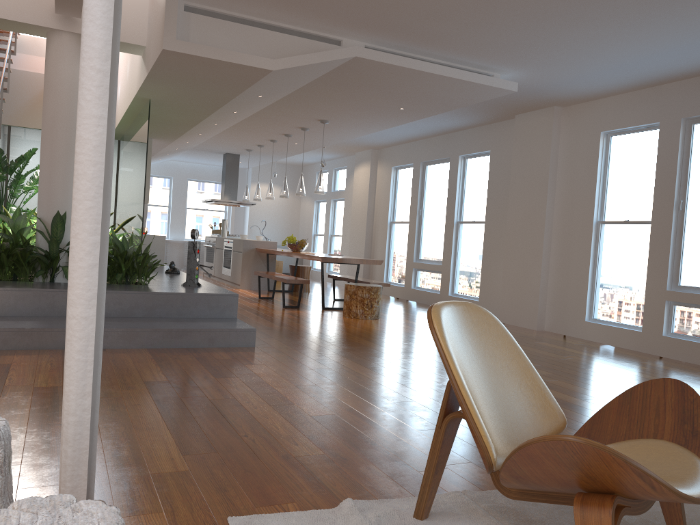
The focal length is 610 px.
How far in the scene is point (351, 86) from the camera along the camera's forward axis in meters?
6.31

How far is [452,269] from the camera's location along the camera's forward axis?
9242 mm

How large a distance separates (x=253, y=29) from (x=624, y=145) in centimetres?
417

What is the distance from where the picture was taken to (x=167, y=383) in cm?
357

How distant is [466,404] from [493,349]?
390 millimetres

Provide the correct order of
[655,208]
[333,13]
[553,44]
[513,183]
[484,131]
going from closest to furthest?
[333,13] → [553,44] → [655,208] → [513,183] → [484,131]

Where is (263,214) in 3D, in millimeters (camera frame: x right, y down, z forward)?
(-2100, -1170, 14719)

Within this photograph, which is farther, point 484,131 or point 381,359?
point 484,131

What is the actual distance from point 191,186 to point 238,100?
8.68m

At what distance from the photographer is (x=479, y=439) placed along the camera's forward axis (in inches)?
62.7

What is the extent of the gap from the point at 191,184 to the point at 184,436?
12.6 meters

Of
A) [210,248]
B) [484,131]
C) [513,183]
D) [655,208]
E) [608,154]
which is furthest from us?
[210,248]

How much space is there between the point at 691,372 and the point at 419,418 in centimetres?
321

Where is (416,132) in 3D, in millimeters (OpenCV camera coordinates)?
(1052, -2045, 9572)

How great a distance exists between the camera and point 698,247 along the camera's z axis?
5.74m

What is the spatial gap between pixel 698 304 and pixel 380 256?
6.24m

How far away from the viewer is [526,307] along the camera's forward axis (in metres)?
7.52

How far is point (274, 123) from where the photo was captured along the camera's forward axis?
864 cm

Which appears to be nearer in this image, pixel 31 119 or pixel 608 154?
pixel 608 154

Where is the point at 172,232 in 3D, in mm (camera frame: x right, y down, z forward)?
(-4197, -704, 14343)

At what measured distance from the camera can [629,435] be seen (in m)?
1.87

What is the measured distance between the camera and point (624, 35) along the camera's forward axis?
4.85 meters

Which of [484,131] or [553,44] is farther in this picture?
[484,131]
